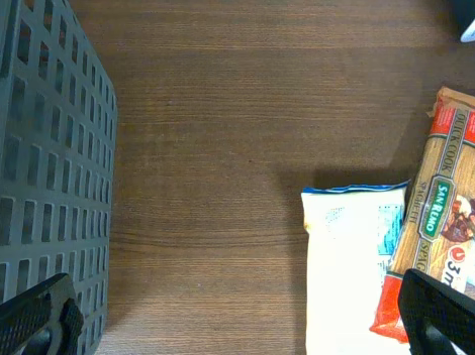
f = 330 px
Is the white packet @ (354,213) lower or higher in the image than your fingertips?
higher
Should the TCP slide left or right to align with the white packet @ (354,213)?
right
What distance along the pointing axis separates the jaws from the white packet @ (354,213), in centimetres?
approximately 25.5 centimetres
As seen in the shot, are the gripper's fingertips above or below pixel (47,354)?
above
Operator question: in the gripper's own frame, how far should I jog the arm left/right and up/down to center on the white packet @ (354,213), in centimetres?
right 13.3 centimetres / down 13.8 centimetres
